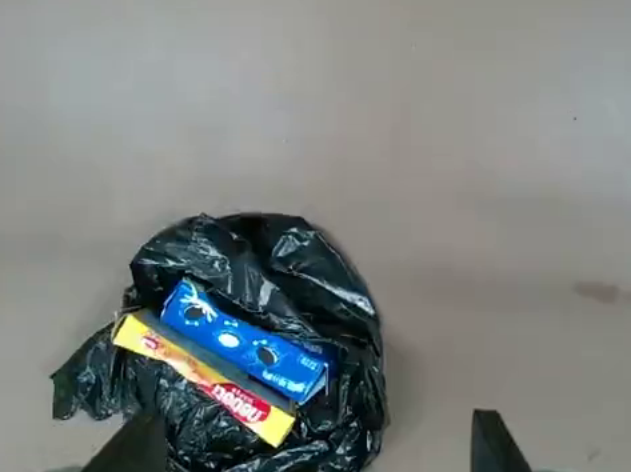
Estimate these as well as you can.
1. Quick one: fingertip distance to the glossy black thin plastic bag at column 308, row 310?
Around 36.8 cm to the glossy black thin plastic bag at column 308, row 310.
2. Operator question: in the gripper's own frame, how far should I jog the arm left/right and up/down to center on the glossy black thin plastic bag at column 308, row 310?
To center the glossy black thin plastic bag at column 308, row 310 on the tool axis, the gripper moves 3.9 cm to the left and 5.6 cm down.
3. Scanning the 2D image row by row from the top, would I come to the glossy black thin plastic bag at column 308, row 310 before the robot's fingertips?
Yes.
